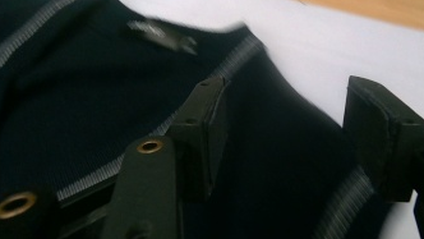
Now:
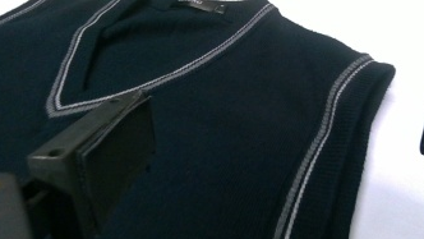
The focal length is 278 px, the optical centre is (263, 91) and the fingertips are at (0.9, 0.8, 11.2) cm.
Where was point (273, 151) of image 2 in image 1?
out of view
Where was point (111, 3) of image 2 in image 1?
[30, 27]
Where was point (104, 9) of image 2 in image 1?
[17, 39]
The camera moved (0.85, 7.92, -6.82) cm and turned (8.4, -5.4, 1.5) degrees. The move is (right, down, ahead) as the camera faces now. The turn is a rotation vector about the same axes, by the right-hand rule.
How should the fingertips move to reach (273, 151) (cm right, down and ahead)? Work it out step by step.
Same point in image 1: out of view, so can't triangulate
Depth by eye ≈ 17.0 cm
Right of the camera = (x − centre x) × depth ÷ focal length = (273 − 263) × 17.0 ÷ 278 = 0.6 cm
Down from the camera = (y − centre y) × depth ÷ focal length = (151 − 91) × 17.0 ÷ 278 = 3.7 cm
Offset = (right, down, depth) − fingertips = (0.6, 3.7, 17.0) − (0.9, 0.8, 11.2) = (-0.3, 2.9, 5.8) cm
Between the fingers? no
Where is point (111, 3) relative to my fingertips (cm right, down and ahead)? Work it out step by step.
Same point in image 1: (30, 27)
Lens distortion: small
Without the rotation = (30, 27) rotated by (-8.4, 5.4, -1.5) degrees = (75, 77)
Shift in y = 77 − 3 = 74 px
Pixels from centre = 77 − 91 = -14 px
Depth = (focal length × move down − pixels from centre × move ahead) ÷ shift = (278 × 7.92 − (-14) × (-6.82)) ÷ 74 = (2201.76 − 95.48) ÷ 74 = 2106.28 ÷ 74 = 28.5 cm
Right of the camera = (x − centre x) × depth ÷ focal length = (111 − 263) × 28.5 ÷ 278 = -15.6 cm
Down from the camera = (y − centre y) × depth ÷ focal length = (3 − 91) × 28.5 ÷ 278 = -9.0 cm
Offset = (right, down, depth) − fingertips = (-15.6, -9.0, 28.5) − (0.9, 0.8, 11.2) = (-16.5, -9.8, 17.3) cm
Between the fingers? no
